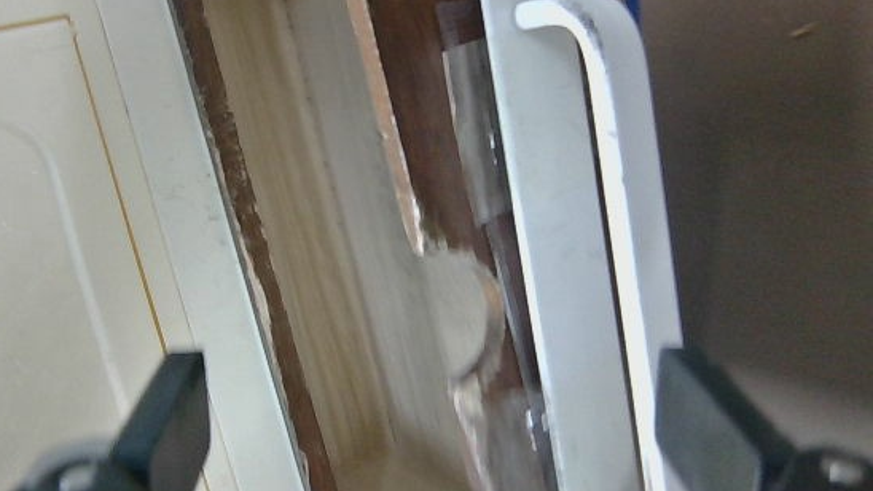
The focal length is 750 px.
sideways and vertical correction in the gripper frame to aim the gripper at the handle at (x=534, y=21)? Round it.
Move the gripper 3 centimeters right and 7 centimeters up.
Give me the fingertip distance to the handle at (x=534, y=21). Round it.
8 centimeters from the fingertips.
